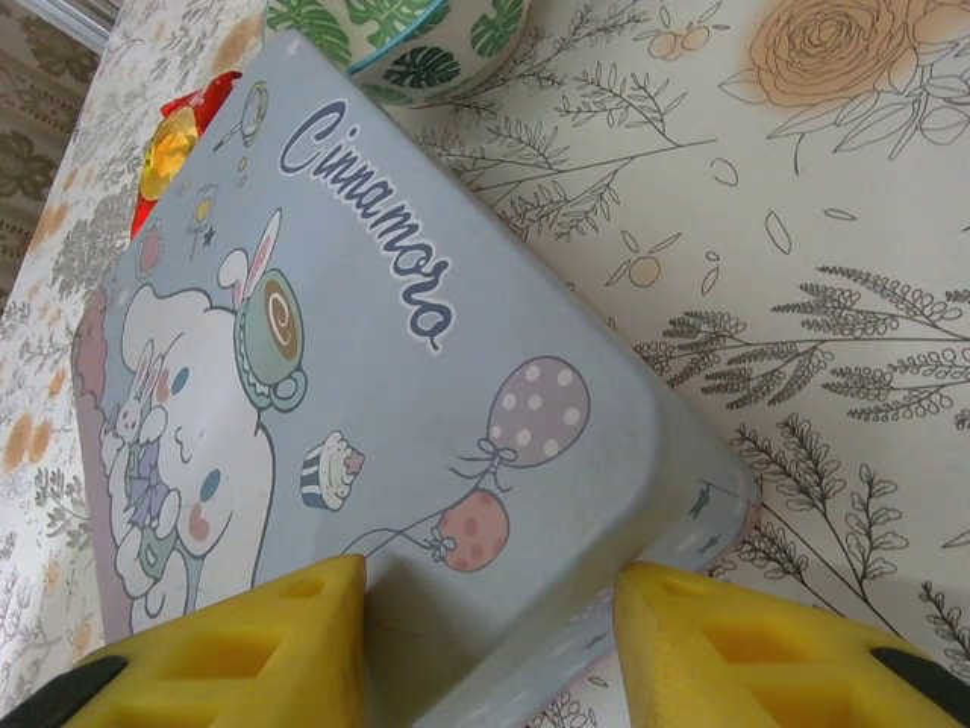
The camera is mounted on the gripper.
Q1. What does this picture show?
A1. A gripper with yellow fingers is positioned at a pale blue box with a cartoon character on its lid, resting on a floral-patterned surface.

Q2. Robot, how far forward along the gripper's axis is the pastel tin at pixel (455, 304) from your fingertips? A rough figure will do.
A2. roughly 26 mm

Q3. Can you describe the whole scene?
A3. A pale blue box decorated with a white cartoon character, balloons and a cupcake sits on a light surface printed with flowers and leafy sprigs. Behind it are a round container with a green leaf design and something shiny in red and gold. Two yellow gripper fingers reach in from the bottom of the view.

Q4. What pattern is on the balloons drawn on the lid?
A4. The balloons have polka dots.

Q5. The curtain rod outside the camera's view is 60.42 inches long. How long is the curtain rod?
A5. The curtain rod is 60.42 inches long.

